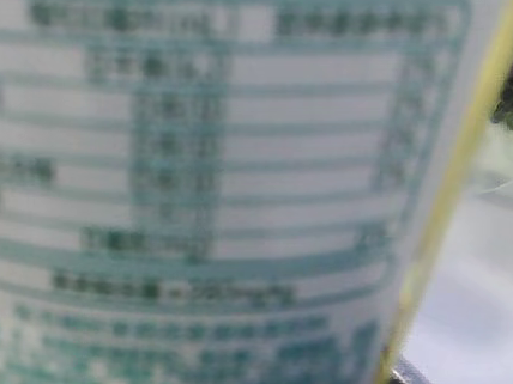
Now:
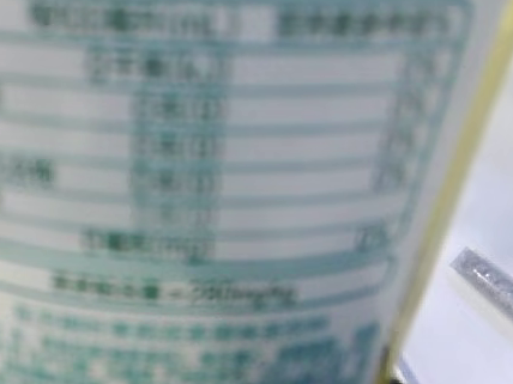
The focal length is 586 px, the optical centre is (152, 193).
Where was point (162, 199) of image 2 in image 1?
moved
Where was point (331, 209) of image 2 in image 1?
moved
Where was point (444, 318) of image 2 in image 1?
out of view
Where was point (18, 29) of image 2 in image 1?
moved
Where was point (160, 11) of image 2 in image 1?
moved
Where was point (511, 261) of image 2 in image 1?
[417, 357]
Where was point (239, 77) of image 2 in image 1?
moved
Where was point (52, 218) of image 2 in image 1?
moved
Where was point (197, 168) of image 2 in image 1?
moved
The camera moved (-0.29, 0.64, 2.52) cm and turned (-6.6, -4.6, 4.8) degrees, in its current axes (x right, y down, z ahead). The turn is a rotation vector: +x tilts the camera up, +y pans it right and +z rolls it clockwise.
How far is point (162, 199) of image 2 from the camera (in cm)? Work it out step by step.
Match in image 1: it moved, so can't triangulate
Depth by eye ≈ 4.1 cm
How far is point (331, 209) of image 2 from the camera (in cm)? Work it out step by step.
Match in image 1: it moved, so can't triangulate
Depth by eye ≈ 4.3 cm
